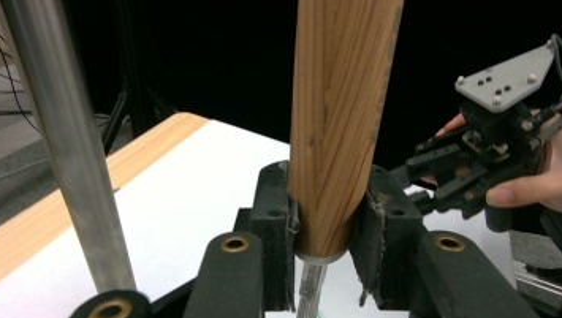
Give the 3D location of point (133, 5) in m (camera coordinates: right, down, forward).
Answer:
(-0.530, -0.554, 1.261)

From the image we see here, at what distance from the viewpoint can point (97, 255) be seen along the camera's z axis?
0.546ft

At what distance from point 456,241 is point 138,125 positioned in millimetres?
1629

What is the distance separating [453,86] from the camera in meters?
1.053

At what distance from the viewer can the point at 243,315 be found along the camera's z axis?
0.173 ft

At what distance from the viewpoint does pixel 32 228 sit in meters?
0.420

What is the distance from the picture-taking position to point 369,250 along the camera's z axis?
0.084 meters

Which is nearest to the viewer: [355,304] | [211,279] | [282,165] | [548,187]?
[211,279]

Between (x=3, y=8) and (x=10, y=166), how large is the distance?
1.691 metres

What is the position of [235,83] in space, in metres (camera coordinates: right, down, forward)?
(-0.177, -0.296, 1.354)

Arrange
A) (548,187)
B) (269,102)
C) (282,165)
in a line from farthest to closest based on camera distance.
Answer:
(269,102) → (548,187) → (282,165)

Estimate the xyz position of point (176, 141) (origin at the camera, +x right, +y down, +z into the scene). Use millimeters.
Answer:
(-175, -29, 586)

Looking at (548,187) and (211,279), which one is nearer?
(211,279)

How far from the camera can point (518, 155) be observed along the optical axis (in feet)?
0.865

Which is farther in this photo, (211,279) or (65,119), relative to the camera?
(65,119)

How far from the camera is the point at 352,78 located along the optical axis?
0.239 feet

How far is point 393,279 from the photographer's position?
3.09 inches

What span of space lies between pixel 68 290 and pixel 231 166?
25.8 cm

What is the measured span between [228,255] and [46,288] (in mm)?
364

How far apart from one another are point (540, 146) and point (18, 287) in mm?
484

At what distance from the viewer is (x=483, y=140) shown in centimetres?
28.4

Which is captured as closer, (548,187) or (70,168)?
(70,168)

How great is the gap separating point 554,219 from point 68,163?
450 millimetres
